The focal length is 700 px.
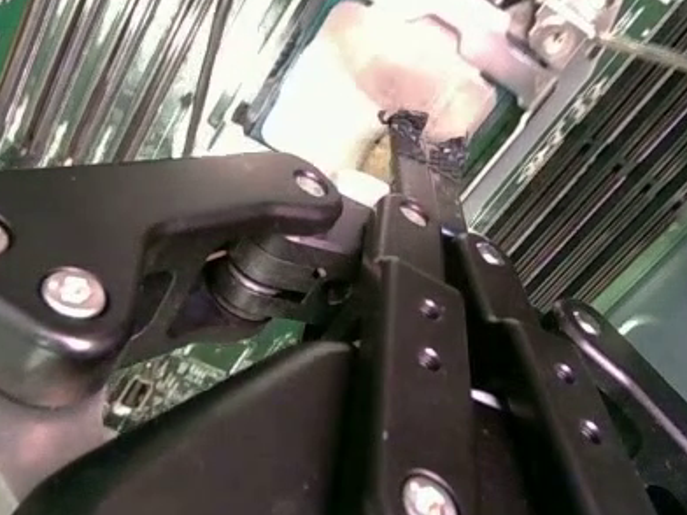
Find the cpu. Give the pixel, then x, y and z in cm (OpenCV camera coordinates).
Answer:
(330,98), at (-0.3, -3.6, 15.5)

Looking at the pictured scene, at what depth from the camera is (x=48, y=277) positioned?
71 millimetres

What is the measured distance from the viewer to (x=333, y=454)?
7.4 centimetres

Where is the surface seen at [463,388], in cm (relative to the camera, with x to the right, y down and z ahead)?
(1.4, 1.5, 8.2)

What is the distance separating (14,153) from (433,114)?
100 millimetres

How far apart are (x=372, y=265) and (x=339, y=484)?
0.040 metres

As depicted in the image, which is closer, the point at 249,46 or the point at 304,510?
the point at 304,510

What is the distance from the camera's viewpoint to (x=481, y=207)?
0.177 metres

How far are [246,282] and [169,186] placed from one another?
22mm

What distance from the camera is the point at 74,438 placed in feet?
0.229

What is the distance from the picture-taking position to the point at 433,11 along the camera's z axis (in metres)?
0.143

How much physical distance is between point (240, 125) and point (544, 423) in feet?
0.341

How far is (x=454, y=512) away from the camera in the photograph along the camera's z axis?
0.214 feet

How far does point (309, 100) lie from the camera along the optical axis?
155mm

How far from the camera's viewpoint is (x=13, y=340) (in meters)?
0.066

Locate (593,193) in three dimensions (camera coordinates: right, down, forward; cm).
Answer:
(6.3, -1.6, 17.4)

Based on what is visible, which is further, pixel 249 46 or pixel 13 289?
pixel 249 46
